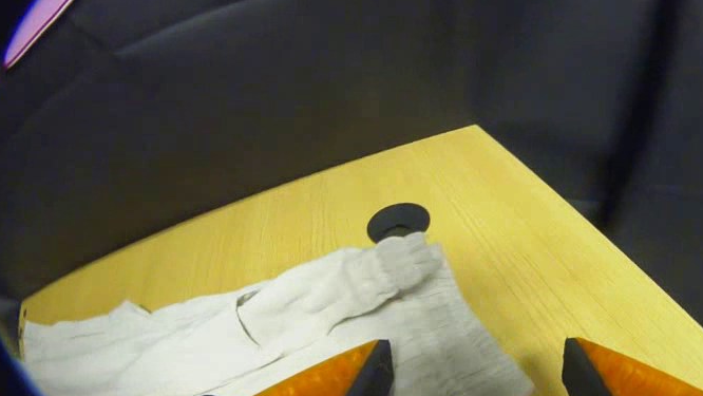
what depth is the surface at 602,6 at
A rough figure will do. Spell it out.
twenty-one centimetres
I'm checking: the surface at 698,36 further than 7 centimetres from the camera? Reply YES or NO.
YES
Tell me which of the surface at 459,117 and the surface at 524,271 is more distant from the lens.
the surface at 459,117
